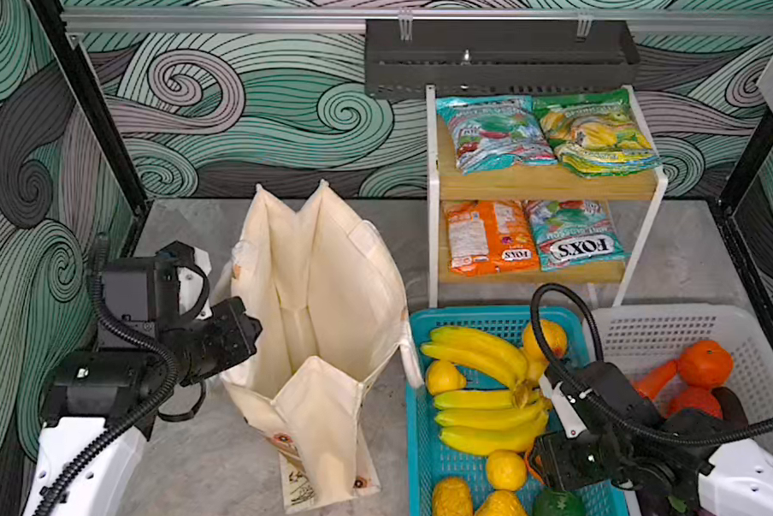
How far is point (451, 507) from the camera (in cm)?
80.9
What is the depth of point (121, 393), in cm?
47.8
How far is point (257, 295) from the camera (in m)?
0.775
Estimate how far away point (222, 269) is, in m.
0.759
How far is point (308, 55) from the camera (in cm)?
103.3
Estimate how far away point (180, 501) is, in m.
0.864
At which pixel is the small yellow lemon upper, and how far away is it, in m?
(442, 377), 0.933 m
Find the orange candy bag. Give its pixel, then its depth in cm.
(484, 236), 93.3 cm
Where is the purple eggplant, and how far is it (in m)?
(652, 502), 0.783 m
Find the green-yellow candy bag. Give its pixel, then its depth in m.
(593, 136), 0.793 m
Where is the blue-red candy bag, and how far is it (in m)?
(485, 133), 0.793 m
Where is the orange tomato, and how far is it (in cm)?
(705, 364), 93.3 cm
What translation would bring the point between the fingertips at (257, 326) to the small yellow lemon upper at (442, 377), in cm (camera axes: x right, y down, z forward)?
23.4, 9.9, 18.1
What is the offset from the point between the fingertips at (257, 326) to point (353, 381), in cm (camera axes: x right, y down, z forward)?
12.4, 4.8, -9.0
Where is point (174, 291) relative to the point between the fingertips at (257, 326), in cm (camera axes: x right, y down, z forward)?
-3.5, -5.4, -17.6
